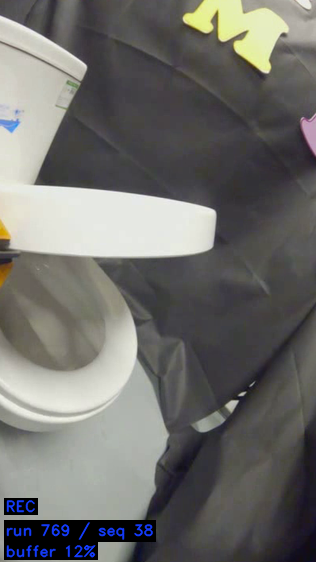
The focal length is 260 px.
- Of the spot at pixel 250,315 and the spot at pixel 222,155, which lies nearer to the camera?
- the spot at pixel 222,155
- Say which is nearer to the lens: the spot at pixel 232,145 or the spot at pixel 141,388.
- the spot at pixel 232,145
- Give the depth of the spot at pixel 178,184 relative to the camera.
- roughly 890mm
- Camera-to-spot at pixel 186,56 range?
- roughly 640mm
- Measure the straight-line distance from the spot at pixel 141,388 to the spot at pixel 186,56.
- roughly 1279mm
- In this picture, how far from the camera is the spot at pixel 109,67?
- roughly 730mm
